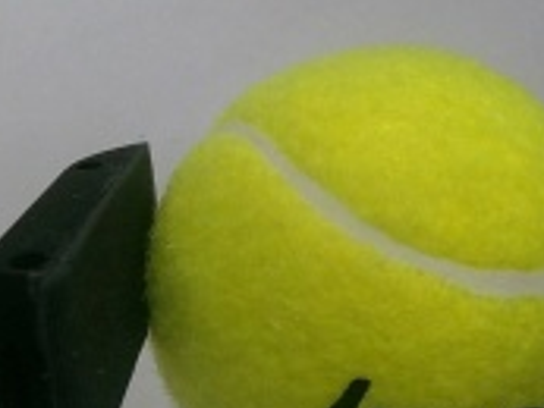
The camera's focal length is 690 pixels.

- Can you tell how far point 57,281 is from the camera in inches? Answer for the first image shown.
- 2.9 inches
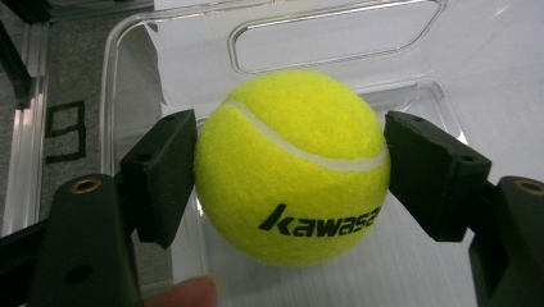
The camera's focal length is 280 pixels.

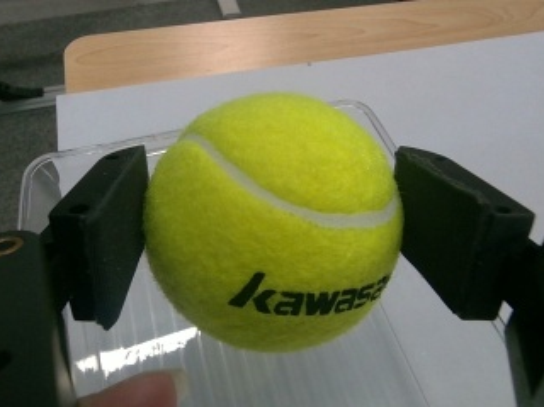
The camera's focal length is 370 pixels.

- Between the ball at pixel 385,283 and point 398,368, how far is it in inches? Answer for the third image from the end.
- 0.3 inches
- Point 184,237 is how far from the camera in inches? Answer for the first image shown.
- 3.2 inches
